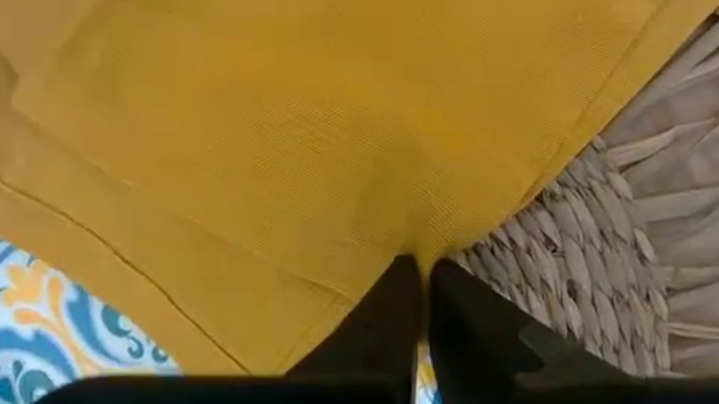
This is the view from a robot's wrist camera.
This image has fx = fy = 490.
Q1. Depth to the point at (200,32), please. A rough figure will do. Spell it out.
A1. Twelve centimetres

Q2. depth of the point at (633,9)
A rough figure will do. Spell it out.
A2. Eleven centimetres

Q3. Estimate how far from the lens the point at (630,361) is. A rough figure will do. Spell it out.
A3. Thirteen centimetres

